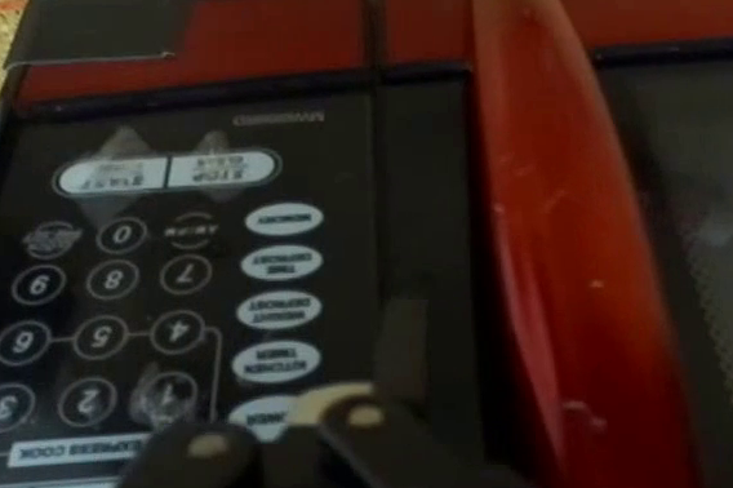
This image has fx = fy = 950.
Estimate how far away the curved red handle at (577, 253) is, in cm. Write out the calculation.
True size ~ 2.6 cm
Edges: (495, 270), (648, 240)
Apparent size = sqrt((648 - 495)**2 + (270 - 240)**2) = 156 px
Depth = focal length * true size / apparent size = 950 * 2.6 / 156 = 15.8 cm
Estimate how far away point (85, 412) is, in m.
0.18
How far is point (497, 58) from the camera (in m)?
0.19
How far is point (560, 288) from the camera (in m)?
0.15
